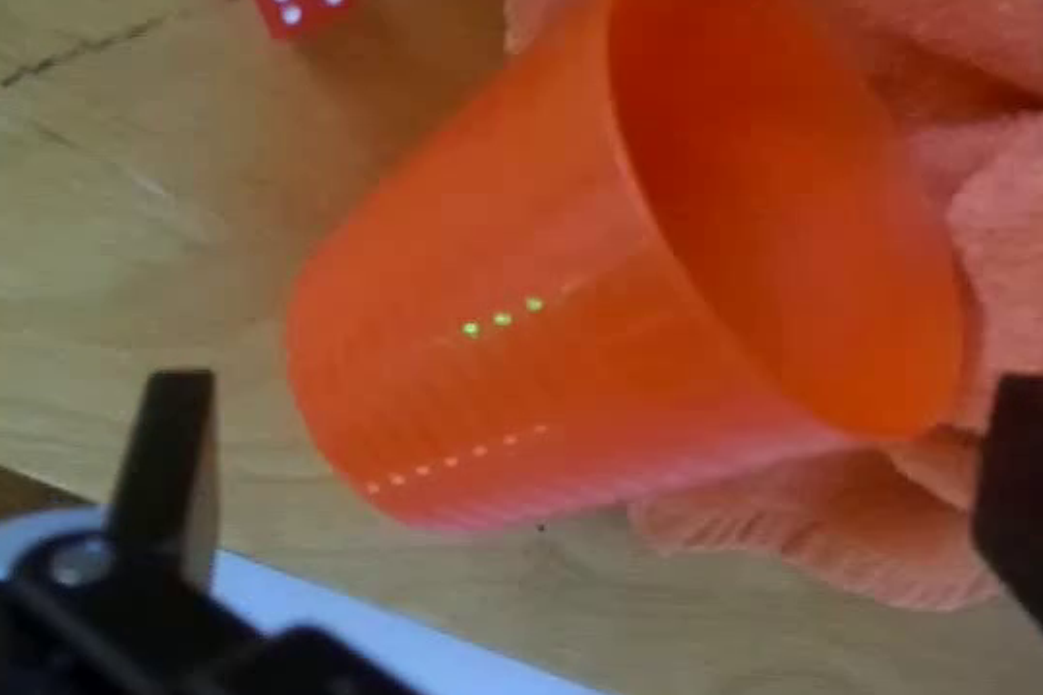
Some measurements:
Query: For a two-finger grasp, how wide is the cup at x=492, y=293? Roughly is fine. Answer in a sentence.
Result: From the image, the width of the cup at x=492, y=293 is estimated at 68 millimeters.
Query: From this vantage point, how far off is the cup at x=492, y=293? Roughly is fine. Answer in a sentence.
Result: Judging by eye, the cup at x=492, y=293 is 191 millimeters from the camera.
Query: If you measured the cup at x=492, y=293 with a tape, what would you get along its longest side? Roughly is fine. Answer in a sentence.
Result: The object referred to as the cup at x=492, y=293 is roughly 100 millimeters long.
